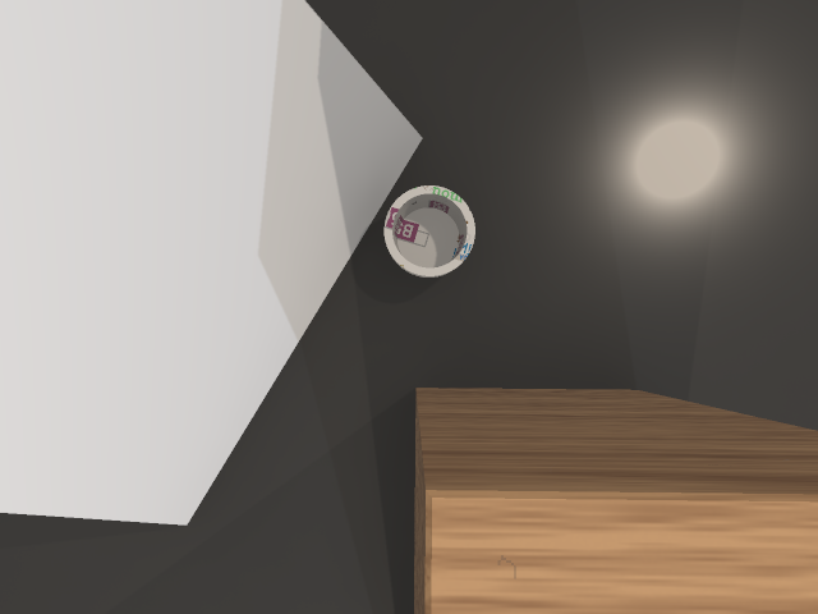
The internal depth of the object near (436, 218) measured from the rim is 0.8in.
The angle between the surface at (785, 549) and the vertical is 90°.
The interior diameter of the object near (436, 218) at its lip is 1.1in.
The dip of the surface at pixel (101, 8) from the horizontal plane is 60°.
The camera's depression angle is 88°.
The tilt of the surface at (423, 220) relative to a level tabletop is 0°.
